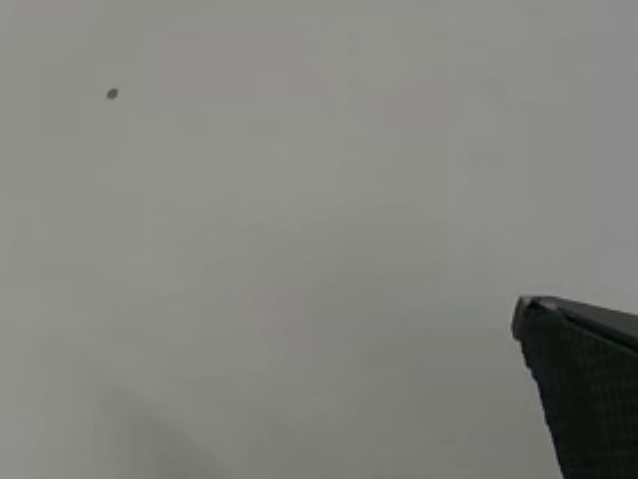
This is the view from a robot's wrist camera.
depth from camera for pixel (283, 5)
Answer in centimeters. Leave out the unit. 20.8
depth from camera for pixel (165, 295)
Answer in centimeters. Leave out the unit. 16.5
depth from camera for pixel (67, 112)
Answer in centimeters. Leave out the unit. 20.2
